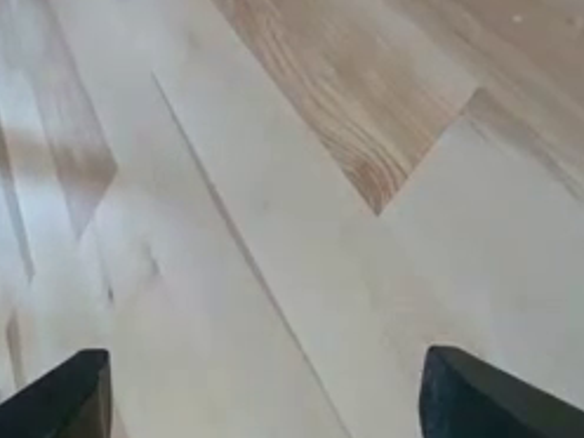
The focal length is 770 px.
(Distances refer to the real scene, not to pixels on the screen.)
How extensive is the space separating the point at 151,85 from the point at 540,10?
0.191 meters

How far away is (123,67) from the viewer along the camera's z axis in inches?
14.35

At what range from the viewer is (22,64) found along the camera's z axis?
0.494 metres

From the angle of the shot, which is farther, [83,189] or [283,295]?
[83,189]

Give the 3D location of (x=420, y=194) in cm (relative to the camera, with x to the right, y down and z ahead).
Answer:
(3.2, -0.6, 20.0)

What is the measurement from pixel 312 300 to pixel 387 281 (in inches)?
1.14

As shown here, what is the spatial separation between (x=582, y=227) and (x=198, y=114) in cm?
16.9

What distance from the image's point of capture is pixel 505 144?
0.184m

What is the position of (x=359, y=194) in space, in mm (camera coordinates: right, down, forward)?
(18, -7, 217)

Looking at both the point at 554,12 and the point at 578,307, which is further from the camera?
the point at 554,12

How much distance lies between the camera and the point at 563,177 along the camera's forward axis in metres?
0.171

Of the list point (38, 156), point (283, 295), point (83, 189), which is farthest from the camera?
point (38, 156)

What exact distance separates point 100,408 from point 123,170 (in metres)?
0.257

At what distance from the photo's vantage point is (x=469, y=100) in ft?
0.640

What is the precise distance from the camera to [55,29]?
0.457 meters

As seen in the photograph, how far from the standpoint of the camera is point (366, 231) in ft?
0.694

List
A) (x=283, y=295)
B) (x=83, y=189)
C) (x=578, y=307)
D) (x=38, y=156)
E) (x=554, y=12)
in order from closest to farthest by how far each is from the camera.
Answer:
(x=578, y=307)
(x=554, y=12)
(x=283, y=295)
(x=83, y=189)
(x=38, y=156)

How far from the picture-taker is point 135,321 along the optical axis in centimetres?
30.0

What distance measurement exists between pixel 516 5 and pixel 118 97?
217 mm

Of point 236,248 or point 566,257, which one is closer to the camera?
point 566,257

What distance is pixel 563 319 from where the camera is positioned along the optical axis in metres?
0.163

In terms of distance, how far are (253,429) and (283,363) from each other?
23mm

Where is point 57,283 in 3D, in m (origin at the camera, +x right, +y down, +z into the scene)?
(-0.118, 0.032, 0.370)
